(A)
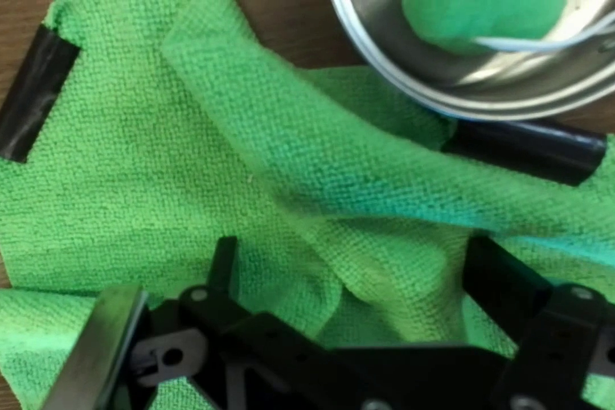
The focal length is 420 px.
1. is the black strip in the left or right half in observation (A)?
left
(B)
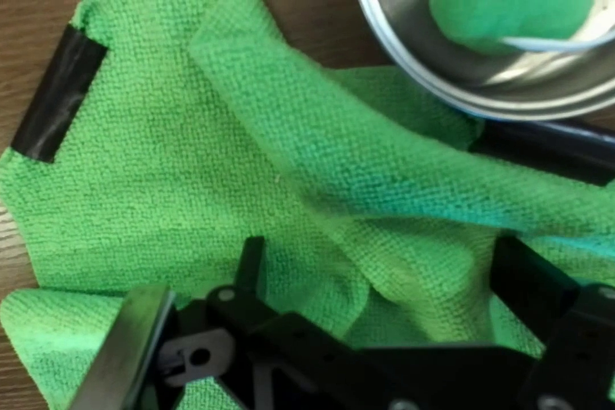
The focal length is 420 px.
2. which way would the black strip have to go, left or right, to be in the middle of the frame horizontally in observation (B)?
right
